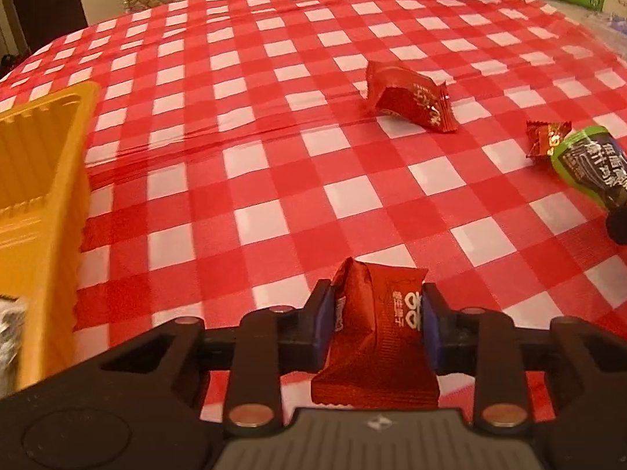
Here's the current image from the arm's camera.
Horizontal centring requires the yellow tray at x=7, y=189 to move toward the right.
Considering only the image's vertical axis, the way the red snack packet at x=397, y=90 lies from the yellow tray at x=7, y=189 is up.
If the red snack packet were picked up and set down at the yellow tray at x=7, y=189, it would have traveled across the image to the left.
